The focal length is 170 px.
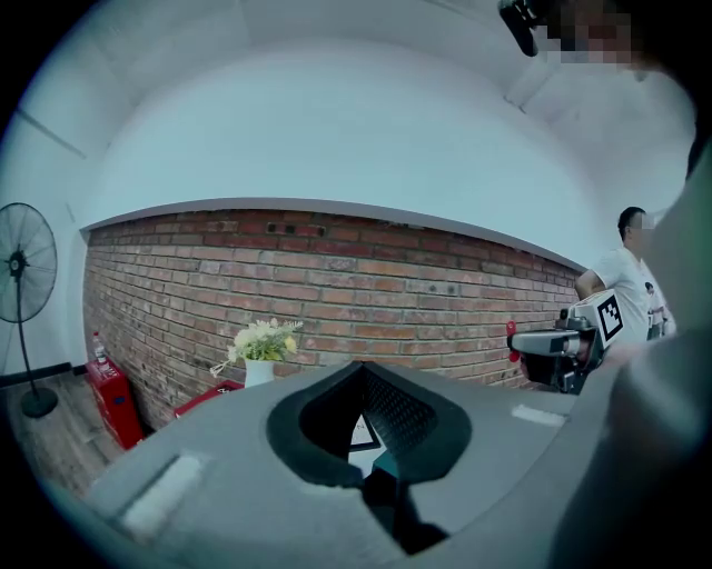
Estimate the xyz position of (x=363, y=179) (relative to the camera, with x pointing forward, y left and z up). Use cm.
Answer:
(48.3, -1.9, 31.8)

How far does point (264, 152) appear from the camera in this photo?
1.521 ft

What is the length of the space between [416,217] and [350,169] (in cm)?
26.5

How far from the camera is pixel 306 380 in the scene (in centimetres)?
7.4

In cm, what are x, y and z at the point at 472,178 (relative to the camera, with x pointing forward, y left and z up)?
(52.5, -45.1, 40.1)

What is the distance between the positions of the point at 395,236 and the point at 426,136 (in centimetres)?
44.1

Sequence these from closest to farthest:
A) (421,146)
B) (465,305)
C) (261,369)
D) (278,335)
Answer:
(261,369), (278,335), (421,146), (465,305)

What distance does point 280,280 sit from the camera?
1.906 feet

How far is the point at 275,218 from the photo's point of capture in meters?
0.595

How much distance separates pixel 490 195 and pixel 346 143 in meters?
0.584

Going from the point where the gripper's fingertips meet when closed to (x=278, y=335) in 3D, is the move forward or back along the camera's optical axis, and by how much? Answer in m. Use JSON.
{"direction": "forward", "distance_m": 0.280}

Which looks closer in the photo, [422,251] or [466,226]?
[466,226]

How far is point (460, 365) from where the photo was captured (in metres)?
0.607

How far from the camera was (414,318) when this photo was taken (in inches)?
23.90

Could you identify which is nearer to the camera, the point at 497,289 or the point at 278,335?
the point at 278,335

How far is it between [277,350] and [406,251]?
53.9 centimetres

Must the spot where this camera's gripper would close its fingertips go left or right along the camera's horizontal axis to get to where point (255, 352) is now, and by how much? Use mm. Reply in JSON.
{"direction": "left", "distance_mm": 233}

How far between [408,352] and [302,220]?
645mm

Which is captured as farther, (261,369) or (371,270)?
(371,270)

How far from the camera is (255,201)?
1.578 ft

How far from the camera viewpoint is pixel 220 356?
535 millimetres

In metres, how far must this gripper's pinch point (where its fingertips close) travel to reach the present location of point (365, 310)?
0.489

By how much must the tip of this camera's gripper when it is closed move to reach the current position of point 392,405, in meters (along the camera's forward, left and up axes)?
(-0.041, -0.009, -0.006)

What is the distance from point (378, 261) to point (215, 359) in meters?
0.773

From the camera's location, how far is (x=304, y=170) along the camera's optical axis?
0.470 metres

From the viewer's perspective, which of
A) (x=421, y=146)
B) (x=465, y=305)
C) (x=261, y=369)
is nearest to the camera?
(x=261, y=369)

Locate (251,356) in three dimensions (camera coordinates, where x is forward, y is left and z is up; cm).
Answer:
(32.4, 23.6, -17.1)
